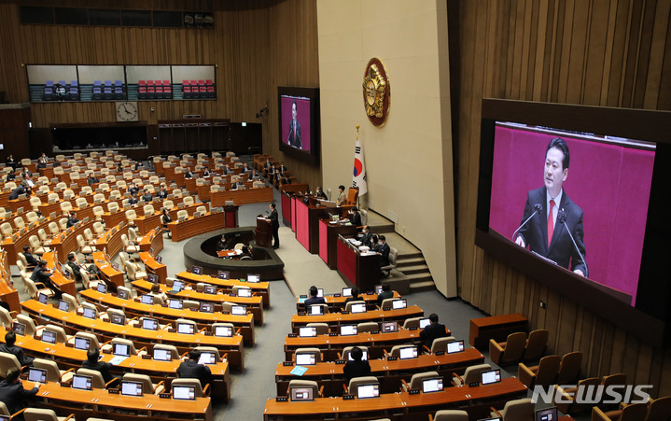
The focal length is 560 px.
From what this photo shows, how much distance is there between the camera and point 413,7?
13000 mm

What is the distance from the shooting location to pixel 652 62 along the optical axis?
7543 millimetres

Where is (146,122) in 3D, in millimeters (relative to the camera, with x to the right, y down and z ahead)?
(-10072, -4664, 29656)

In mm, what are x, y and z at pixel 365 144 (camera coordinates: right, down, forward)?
(906, -2010, 16922)

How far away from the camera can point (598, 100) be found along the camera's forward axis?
8.42 metres

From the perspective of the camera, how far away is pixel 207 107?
100 feet

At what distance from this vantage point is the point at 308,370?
825 centimetres

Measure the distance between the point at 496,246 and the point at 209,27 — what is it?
77.0ft

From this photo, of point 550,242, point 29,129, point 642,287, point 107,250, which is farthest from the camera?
point 29,129

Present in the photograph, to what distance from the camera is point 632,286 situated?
7.85 meters

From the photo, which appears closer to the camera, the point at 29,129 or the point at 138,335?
the point at 138,335

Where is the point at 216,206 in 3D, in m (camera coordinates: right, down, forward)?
(-4.60, -0.15, 21.67)

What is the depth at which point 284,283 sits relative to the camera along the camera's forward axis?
47.0 ft

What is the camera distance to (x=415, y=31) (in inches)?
513

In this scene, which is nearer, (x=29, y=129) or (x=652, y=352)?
(x=652, y=352)

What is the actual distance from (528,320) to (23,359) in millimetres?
8637

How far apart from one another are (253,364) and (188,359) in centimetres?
182

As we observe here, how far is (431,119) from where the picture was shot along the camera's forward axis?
1268cm

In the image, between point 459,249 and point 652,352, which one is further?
point 459,249

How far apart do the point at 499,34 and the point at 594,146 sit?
3.52 m

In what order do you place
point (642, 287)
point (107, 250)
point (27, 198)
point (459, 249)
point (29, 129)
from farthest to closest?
point (29, 129) → point (27, 198) → point (107, 250) → point (459, 249) → point (642, 287)

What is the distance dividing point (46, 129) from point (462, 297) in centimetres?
2409

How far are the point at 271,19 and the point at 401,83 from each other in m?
16.2
